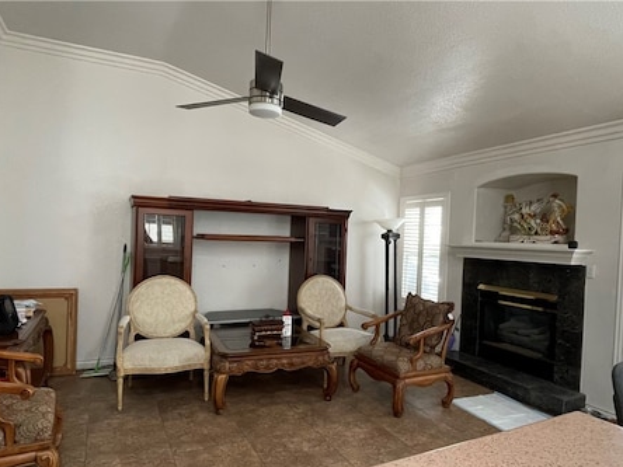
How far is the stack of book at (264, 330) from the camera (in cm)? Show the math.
Endpoints: (250, 326), (283, 326)
Physical span: about 28.3 cm
Apparent span = 283 - 250 = 33 px
Focal length: about 420 px
Distance = focal length * physical span / apparent span = 420 * 28.3 / 33 = 360.2 cm
